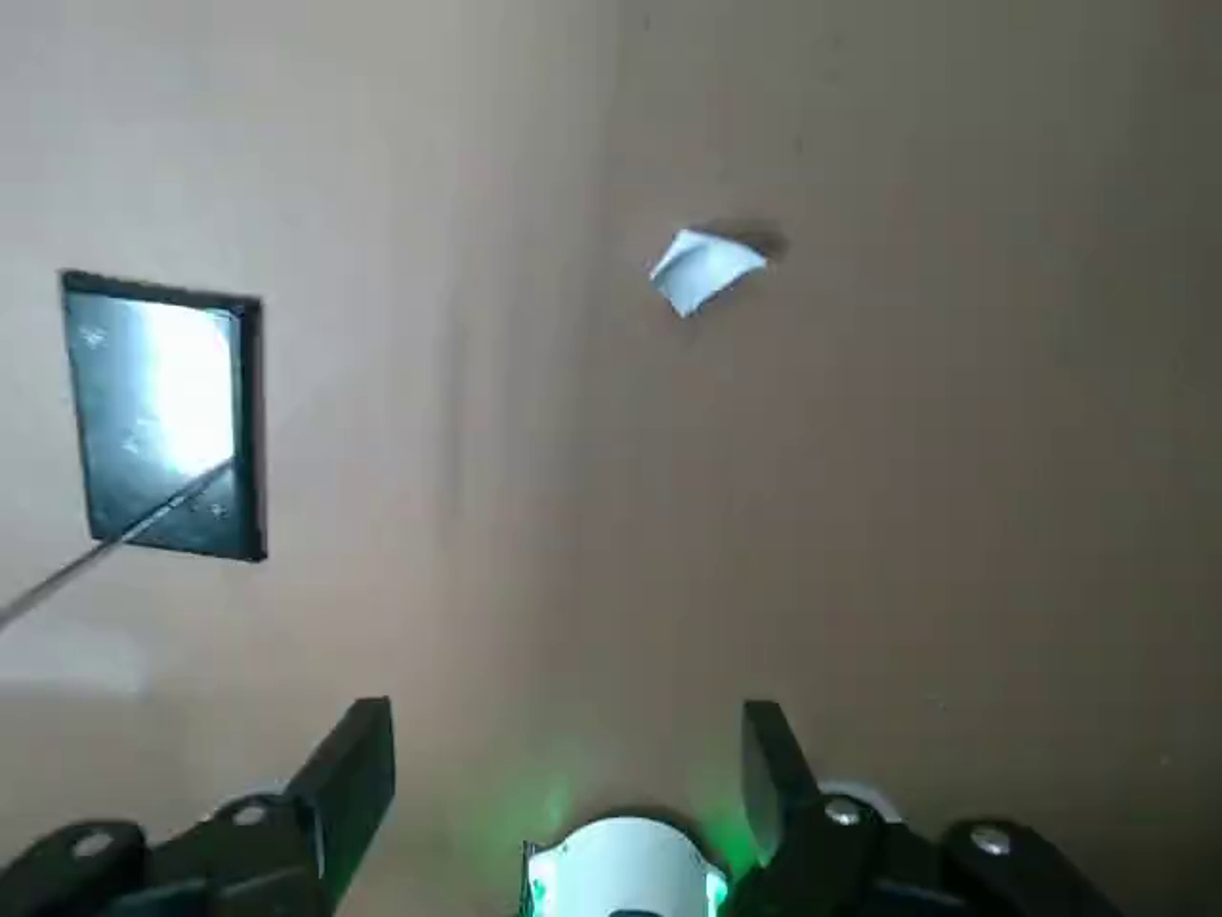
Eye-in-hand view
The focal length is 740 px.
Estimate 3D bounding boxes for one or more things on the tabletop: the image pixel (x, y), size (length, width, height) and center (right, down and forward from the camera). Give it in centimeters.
1. white paper piece: [695, 266]; [6.6, 4.7, 1.7]; [6.1, -13.0, 49.4] cm

